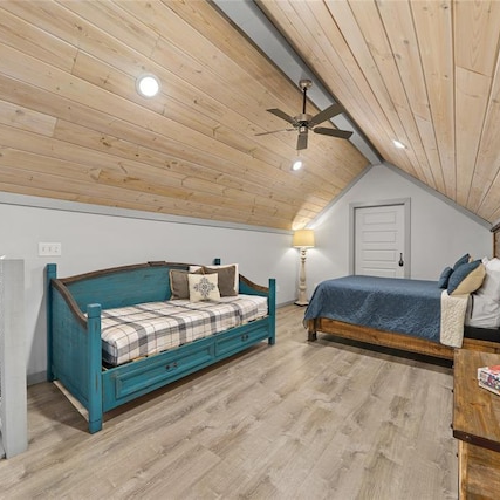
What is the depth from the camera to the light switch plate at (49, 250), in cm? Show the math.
Opposite edges: (38, 249), (61, 249)
Physical size across the line of sight ≈ 20.6 cm
Apparent size = 61 − 38 = 23 px
Focal length ≈ 290 px
Distance = focal length × physical size ÷ apparent size = 290 × 20.6 ÷ 23 = 259.7 cm
